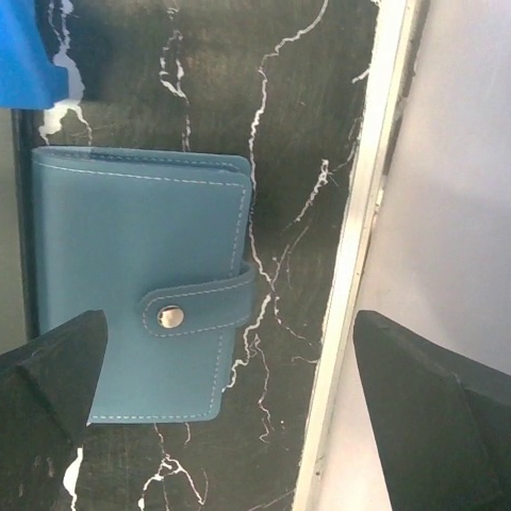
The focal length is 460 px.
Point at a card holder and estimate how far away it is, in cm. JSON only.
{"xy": [139, 266], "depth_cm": 16.3}
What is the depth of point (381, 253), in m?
0.22
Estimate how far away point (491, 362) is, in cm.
15.4
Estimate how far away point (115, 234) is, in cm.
15.7
